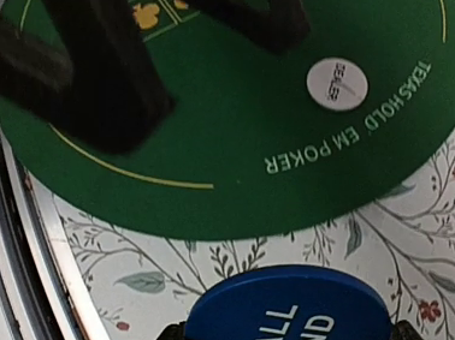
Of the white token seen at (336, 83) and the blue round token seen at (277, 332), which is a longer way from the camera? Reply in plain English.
Of the white token seen at (336, 83) and the blue round token seen at (277, 332), the one farther from the camera is the white token.
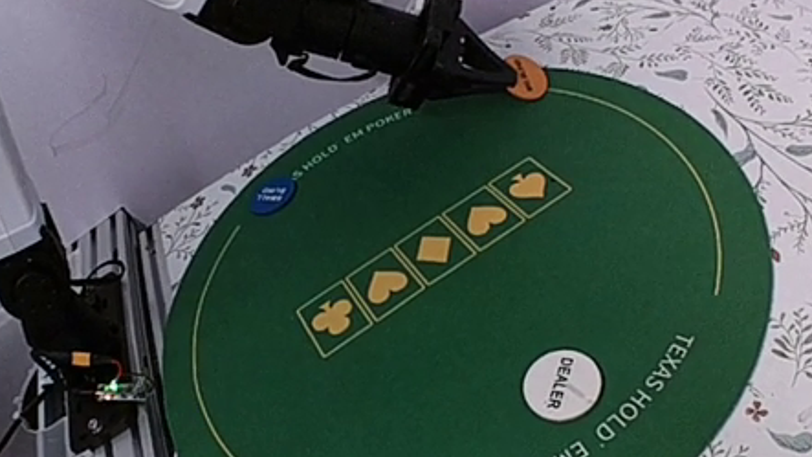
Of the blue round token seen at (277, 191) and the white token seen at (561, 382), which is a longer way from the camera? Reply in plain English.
Of the blue round token seen at (277, 191) and the white token seen at (561, 382), the one farther from the camera is the blue round token.
